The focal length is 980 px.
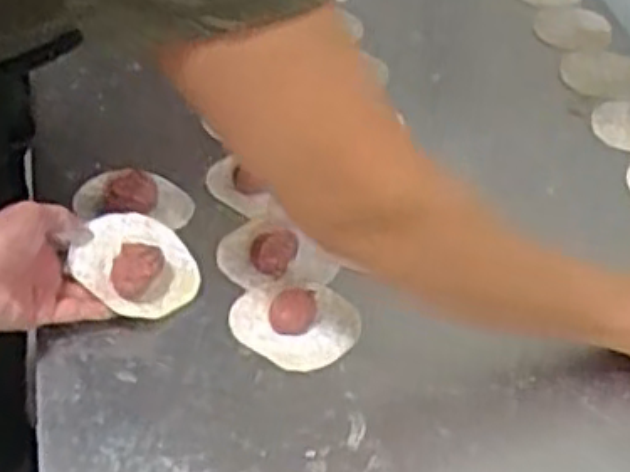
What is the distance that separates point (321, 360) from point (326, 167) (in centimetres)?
19.8

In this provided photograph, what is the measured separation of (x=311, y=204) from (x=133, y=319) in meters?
0.195

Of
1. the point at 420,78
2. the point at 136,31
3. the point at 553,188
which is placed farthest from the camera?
the point at 420,78

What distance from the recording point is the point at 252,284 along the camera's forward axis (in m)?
0.723

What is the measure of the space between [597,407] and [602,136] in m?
0.300

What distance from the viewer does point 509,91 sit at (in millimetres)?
953

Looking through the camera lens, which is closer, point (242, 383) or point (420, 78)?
point (242, 383)

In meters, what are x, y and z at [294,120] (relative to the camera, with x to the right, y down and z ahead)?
(-0.010, -0.059, 0.505)

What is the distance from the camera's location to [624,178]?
851 millimetres

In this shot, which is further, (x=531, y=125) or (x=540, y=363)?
(x=531, y=125)

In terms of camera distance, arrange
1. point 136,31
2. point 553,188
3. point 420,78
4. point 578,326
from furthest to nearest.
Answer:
point 420,78
point 553,188
point 578,326
point 136,31

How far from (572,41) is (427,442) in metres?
0.534

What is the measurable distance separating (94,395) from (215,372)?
0.081m

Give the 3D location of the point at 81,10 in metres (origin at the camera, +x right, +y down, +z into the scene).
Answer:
(-0.123, -0.119, 0.528)

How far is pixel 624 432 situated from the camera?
66.7 centimetres

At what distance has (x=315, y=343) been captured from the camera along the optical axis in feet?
2.262

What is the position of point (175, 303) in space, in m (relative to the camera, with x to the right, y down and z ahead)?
(-0.098, 0.047, 0.695)

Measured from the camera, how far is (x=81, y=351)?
26.29 inches

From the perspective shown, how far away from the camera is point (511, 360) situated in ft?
2.270

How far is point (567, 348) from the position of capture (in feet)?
2.270

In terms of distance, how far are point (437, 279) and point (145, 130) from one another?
41.0 cm

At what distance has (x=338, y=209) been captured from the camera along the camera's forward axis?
1.789 feet

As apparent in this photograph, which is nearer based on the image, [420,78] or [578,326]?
[578,326]
